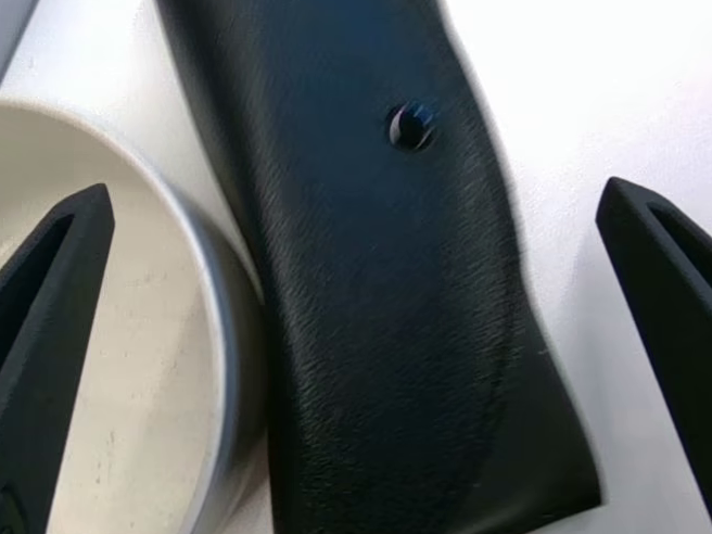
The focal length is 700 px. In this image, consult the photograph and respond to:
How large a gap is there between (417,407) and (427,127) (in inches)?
2.15

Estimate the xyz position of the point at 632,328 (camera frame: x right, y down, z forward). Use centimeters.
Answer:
(6.3, 1.4, 16.5)

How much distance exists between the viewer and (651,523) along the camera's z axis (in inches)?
6.23

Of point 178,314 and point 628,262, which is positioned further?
point 178,314

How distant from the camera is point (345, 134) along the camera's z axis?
140 mm

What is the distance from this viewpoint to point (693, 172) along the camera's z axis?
167 millimetres

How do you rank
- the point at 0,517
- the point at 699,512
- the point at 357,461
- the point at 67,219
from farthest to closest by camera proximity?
the point at 699,512
the point at 357,461
the point at 67,219
the point at 0,517

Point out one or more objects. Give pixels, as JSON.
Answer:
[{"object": "glasses case", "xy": [366, 270]}]

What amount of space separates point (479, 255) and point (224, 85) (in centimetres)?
6.2

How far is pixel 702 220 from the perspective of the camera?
16.5 centimetres

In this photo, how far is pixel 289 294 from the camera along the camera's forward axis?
13.4 cm

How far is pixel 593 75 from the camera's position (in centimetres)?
17.4

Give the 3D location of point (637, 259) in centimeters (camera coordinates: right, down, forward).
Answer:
(4.5, -0.1, 11.6)

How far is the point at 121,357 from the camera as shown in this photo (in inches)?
7.39

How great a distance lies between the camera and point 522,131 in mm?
176

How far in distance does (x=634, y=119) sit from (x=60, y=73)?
0.530ft

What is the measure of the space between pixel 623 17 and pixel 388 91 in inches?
2.87

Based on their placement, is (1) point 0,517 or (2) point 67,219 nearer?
(1) point 0,517
